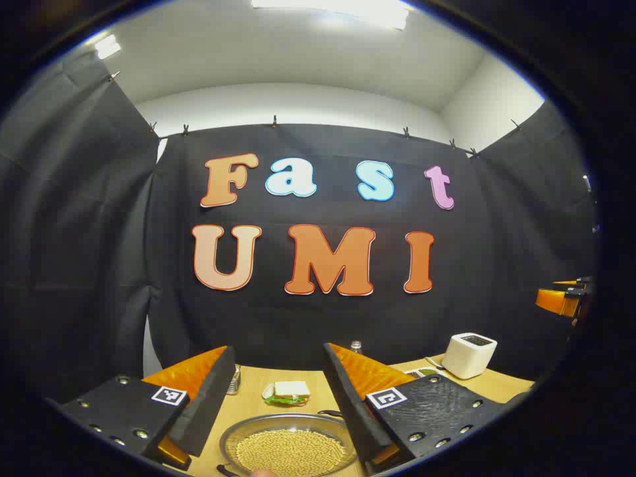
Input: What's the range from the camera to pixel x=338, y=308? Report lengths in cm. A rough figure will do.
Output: About 78cm from the camera.
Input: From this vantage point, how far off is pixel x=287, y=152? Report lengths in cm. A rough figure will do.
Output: Maybe 86cm.
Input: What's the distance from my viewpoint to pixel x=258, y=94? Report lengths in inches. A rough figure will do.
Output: About 41in.
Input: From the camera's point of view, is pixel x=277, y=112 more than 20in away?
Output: yes
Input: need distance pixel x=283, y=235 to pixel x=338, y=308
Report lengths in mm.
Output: It comes to 387mm.
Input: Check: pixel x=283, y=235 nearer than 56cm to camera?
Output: no
